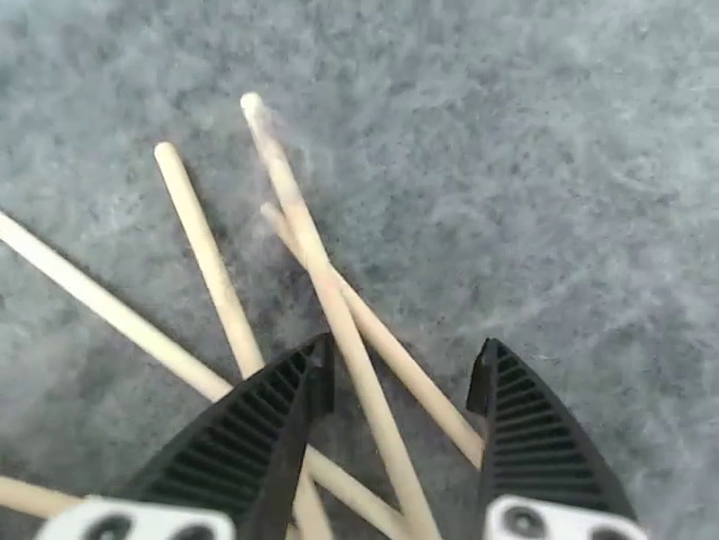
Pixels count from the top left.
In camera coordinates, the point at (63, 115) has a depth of 149 millimetres.
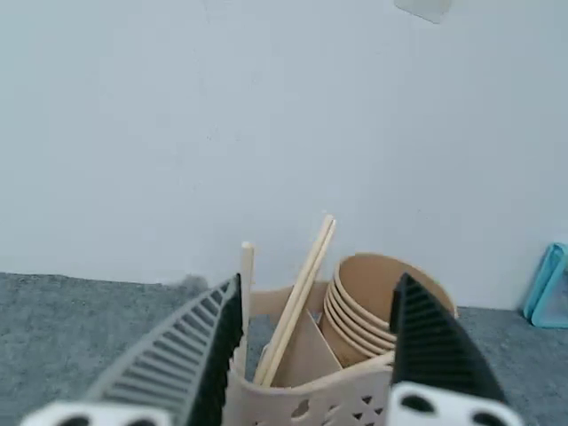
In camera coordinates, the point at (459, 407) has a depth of 72 millimetres.
